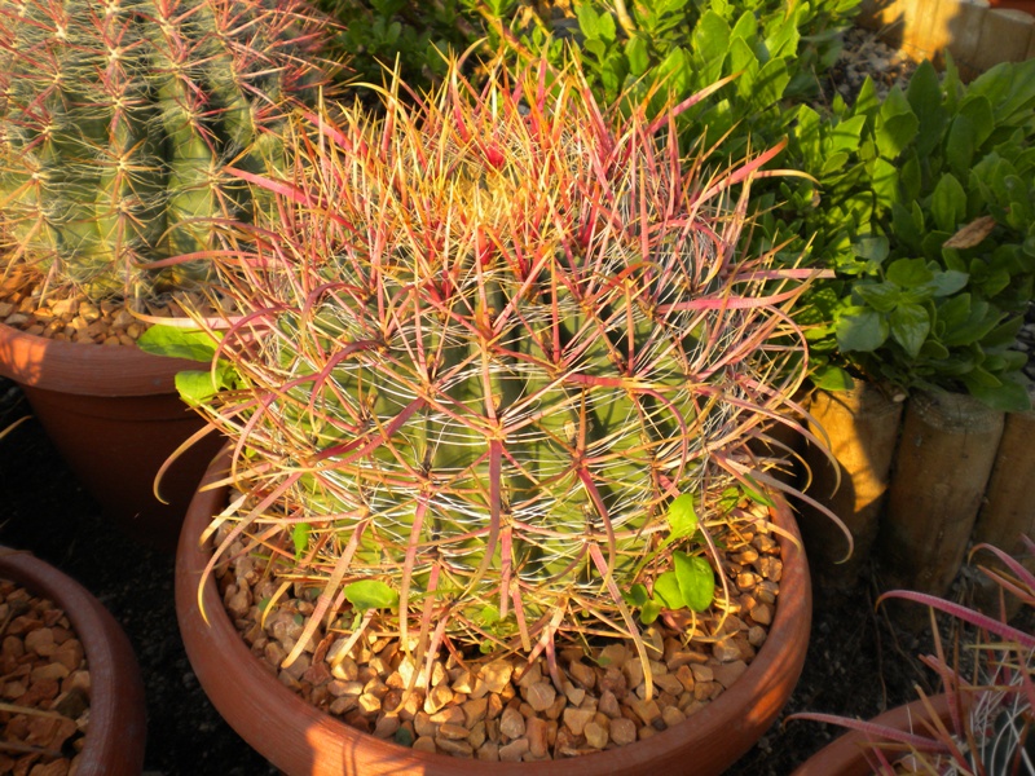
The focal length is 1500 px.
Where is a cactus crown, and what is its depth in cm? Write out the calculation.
Location: (496, 360)
Opposite edges: (299, 644), (677, 142)
Size in pixels = sqrt((677 - 299)^2 + (644 - 142)^2) = 628 px
True size ≈ 29.0 cm
Depth = focal length * true size / size in pixels = 1500 * 29.0 / 628 = 69.3 cm
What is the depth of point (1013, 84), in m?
0.925
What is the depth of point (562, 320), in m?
0.662
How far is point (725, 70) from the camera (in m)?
0.925
